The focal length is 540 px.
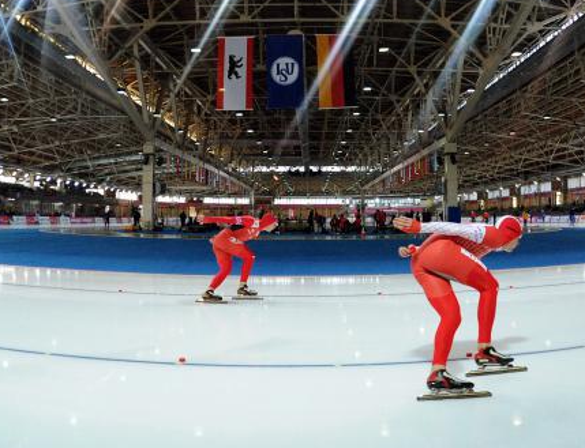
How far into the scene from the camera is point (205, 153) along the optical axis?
143 ft

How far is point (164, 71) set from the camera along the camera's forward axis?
2989 centimetres

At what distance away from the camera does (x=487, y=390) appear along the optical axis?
11.8 ft

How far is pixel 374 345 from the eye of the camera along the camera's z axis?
488 cm

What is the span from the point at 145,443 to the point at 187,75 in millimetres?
28442

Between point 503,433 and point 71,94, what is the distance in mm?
35149

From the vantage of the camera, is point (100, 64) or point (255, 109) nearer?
point (100, 64)

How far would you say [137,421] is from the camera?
3057 mm

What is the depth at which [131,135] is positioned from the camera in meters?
46.1

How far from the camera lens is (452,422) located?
3.03 metres

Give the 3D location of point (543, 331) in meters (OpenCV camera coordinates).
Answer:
(2.49, 1.07, 5.32)

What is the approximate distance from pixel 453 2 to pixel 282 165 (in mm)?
47145

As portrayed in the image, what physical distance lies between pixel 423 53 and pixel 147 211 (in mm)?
18419

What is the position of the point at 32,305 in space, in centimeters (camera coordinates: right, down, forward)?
(-333, 104, 697)

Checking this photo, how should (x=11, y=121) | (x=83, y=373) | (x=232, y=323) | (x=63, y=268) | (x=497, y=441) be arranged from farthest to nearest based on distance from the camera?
1. (x=11, y=121)
2. (x=63, y=268)
3. (x=232, y=323)
4. (x=83, y=373)
5. (x=497, y=441)

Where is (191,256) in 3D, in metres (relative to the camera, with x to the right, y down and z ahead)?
(-2.83, 0.92, 15.24)

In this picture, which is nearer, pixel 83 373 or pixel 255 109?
pixel 83 373

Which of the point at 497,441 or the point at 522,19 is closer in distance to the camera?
the point at 497,441

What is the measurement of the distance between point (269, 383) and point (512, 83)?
2796cm

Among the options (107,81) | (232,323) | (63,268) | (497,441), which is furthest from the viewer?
(107,81)

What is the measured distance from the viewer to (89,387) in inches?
145

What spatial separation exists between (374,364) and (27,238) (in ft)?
77.6

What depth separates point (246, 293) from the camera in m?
7.79
